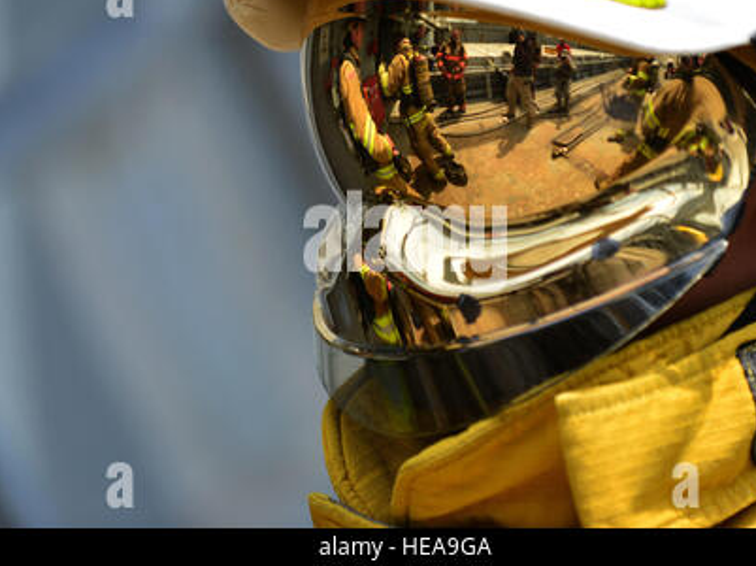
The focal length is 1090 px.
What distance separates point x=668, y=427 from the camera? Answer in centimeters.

43.3

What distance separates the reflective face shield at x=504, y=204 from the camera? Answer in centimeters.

46.7

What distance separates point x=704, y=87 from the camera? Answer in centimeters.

45.1

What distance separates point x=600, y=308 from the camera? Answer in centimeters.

44.0

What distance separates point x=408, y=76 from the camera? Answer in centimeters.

46.4

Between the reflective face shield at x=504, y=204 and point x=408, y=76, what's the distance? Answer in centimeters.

6.8

